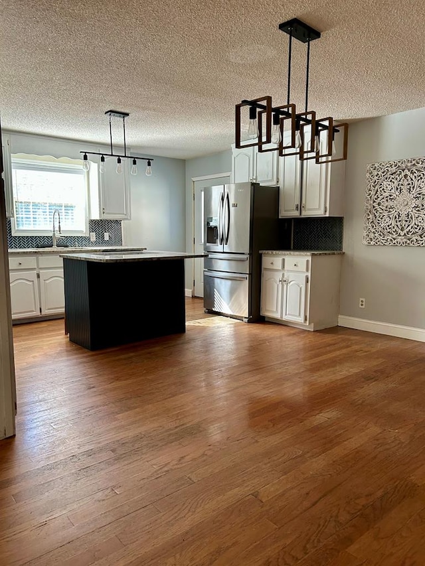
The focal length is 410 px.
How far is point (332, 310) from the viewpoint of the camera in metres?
4.88

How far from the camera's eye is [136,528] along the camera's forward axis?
1.57 metres

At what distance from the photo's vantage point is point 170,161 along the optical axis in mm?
7016

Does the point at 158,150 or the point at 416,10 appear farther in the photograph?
the point at 158,150

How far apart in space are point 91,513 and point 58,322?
3.83 meters

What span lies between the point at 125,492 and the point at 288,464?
788 mm

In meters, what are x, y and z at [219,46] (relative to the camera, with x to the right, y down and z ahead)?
(0.05, -1.57, 2.69)

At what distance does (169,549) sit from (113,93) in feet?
11.5

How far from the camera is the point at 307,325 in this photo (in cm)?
475

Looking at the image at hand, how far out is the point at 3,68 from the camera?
307cm

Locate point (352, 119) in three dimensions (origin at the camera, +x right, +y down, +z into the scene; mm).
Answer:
(1544, -1804, 4492)

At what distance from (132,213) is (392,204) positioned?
3.94 metres

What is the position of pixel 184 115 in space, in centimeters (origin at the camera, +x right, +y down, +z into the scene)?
(-30, -179, 434)

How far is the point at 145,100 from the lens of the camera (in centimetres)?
384

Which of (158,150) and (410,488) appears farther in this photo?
(158,150)

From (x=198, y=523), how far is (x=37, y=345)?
3049mm

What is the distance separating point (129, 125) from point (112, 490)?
4.12 metres

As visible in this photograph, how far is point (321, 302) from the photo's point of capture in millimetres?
4734

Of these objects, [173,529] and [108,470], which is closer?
[173,529]

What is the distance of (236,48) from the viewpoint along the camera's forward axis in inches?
107

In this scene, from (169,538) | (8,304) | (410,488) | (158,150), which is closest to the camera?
(169,538)

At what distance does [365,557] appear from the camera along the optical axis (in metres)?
1.43

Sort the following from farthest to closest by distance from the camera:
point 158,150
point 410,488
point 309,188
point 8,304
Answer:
point 158,150
point 309,188
point 8,304
point 410,488
